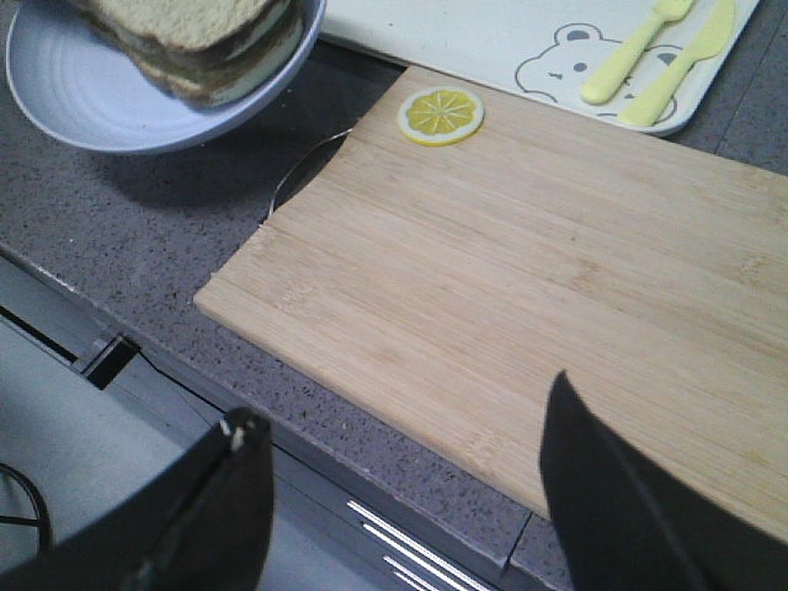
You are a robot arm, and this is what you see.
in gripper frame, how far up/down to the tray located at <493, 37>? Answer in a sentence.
The gripper should go 82 mm up.

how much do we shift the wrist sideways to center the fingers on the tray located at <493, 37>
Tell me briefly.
Best guess: 75 mm right.

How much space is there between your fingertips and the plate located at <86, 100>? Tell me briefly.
Approximately 401 mm.

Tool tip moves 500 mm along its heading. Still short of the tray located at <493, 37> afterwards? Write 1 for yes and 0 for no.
0

